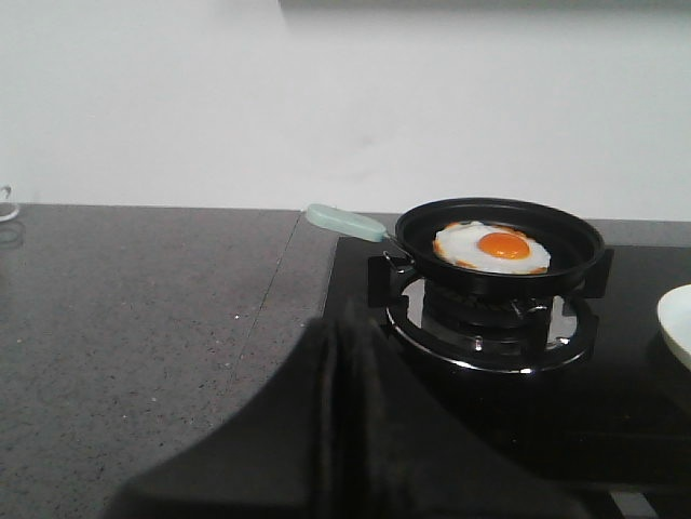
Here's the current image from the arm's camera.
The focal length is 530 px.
I need to know which is nearer the camera, the black frying pan at (500, 247) or the spot at pixel (335, 414).
spot at pixel (335, 414)
What's the distance from my viewpoint to the spot at pixel (143, 268)? [cm] Round it. Number only.
58
How far is the spot at pixel (37, 355) from me, looking through this camera? [cm] Round it. Number only.
43
Of the spot at pixel (636, 156) and the spot at pixel (351, 453), which has the smaller depth?
spot at pixel (351, 453)
If I'm looking through this camera, how far away is the spot at pixel (623, 193)? [cm] Round it. Number only.
71
Say the depth of the spot at pixel (341, 433). [cm] Round it. Number only.
10
